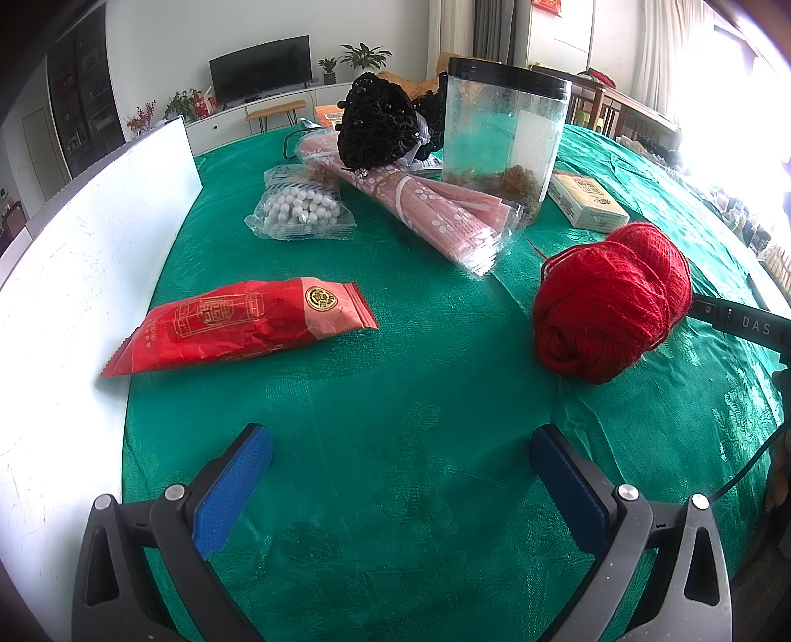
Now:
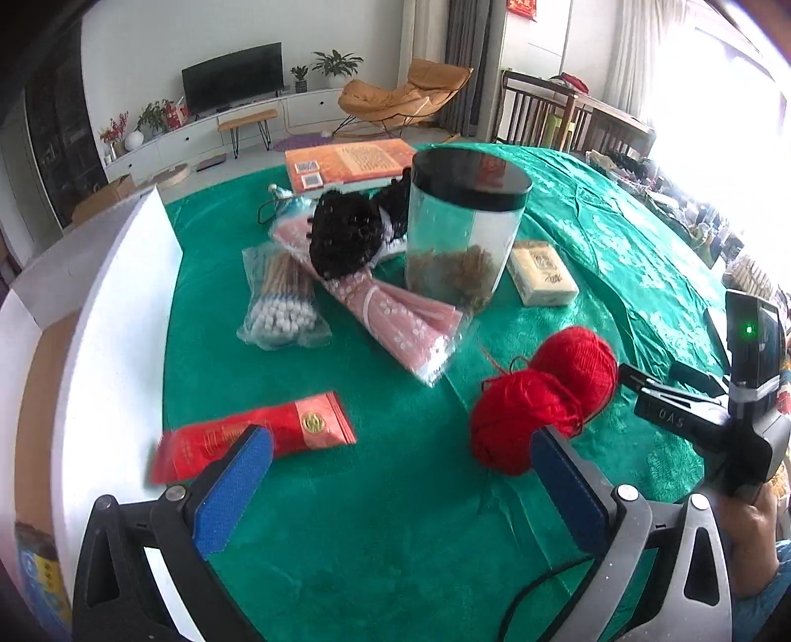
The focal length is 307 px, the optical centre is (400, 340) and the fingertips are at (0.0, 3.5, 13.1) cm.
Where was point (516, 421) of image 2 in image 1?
[598, 286]
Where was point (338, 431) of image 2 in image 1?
[354, 313]
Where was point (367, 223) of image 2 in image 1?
[401, 114]
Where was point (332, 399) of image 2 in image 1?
[350, 289]
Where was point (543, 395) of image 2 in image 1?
[625, 263]
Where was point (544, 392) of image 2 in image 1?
[625, 261]
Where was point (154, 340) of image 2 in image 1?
[154, 247]
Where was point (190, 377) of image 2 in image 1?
[186, 280]
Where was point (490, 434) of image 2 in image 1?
[564, 312]
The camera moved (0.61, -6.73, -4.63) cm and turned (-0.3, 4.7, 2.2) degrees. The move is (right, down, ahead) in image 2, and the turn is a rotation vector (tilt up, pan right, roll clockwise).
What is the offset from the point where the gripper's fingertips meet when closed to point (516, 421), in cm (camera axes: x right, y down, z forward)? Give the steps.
In image 1: (598, 286)
Lens distortion: too large to triangulate
Depth by eye ≈ 15.4 cm
Right of the camera ≈ 6.3 cm
Down from the camera ≈ 4.4 cm
Offset = (right, down, depth) - fingertips = (6.3, 4.4, 15.4) - (0.0, 3.5, 13.1) = (6.3, 0.9, 2.3) cm
Would the fingertips close on that exact spot? no
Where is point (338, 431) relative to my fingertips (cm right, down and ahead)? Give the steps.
In image 1: (354, 313)
Lens distortion: small
With the camera's turn undone = (354, 313) rotated by (0.3, -4.7, -2.2) degrees = (327, 313)
Disparity in y = 313 - 431 = -118 px
Pixels from centre = 313 - 340 = -27 px
Depth = (focal length · move down - pixels from centre · move ahead) / disparity = (307 · (-6.73) - (-27) · (-4.63)) / (-118) = (-2066.11 - 125.01) / (-118) = -2191.12 / (-118) = 18.6 cm
Right of the camera ≈ -3.9 cm
Down from the camera ≈ 5.8 cm
Offset = (right, down, depth) - fingertips = (-3.9, 5.8, 18.6) - (0.0, 3.5, 13.1) = (-3.9, 2.3, 5.5) cm
Would the fingertips close on that exact spot? no
